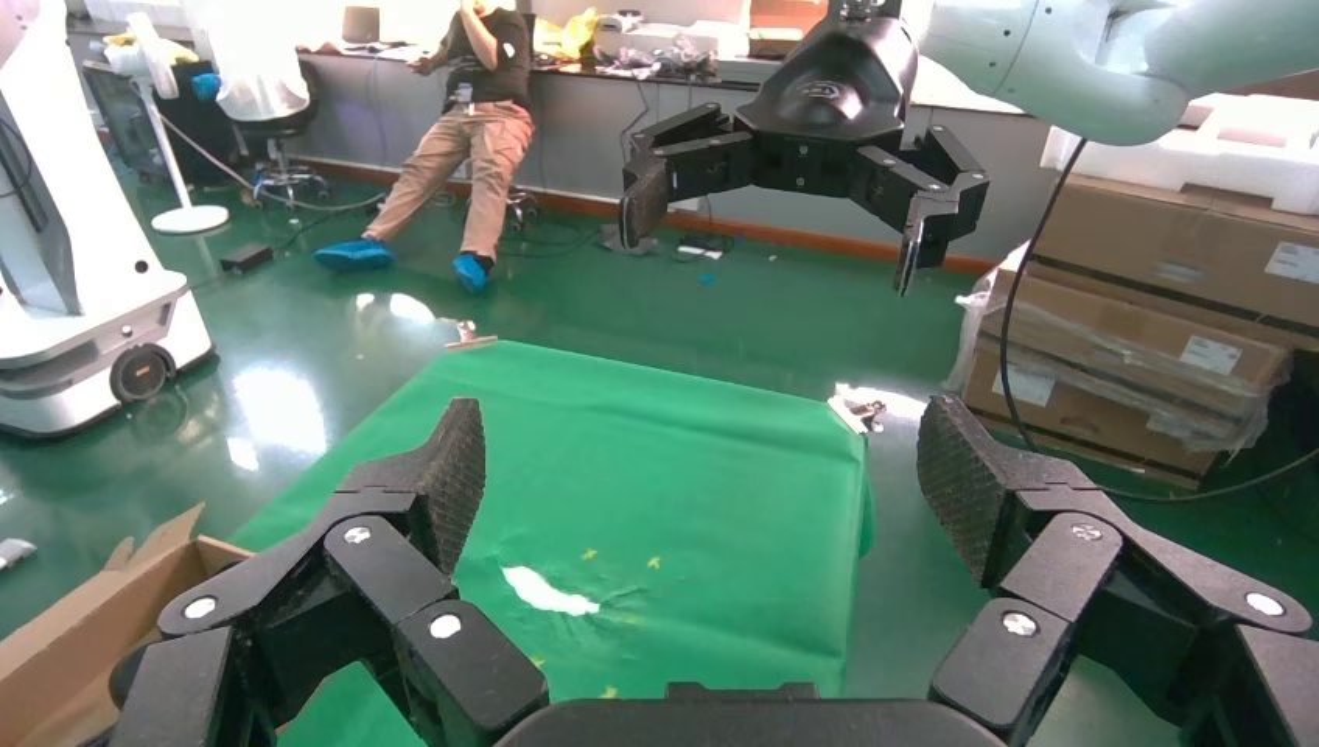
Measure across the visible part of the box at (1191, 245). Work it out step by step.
Physical size ≈ 26.2 cm
Edges: (1176, 301), (1207, 191)
Size in the image = √((1207 − 1176)² + (301 − 191)²) = 114 px
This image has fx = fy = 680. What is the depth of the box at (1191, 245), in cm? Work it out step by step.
Distance = focal length × physical size / size in the image = 680 × 26.2 / 114 = 156.3 cm
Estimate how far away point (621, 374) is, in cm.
92.4
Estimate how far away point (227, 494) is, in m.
1.785
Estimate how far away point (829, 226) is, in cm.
316.3
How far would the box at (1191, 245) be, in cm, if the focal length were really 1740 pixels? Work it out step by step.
Distance = focal length × physical size / size in the image = 1740 × 26.2 / 114 = 399.9 cm
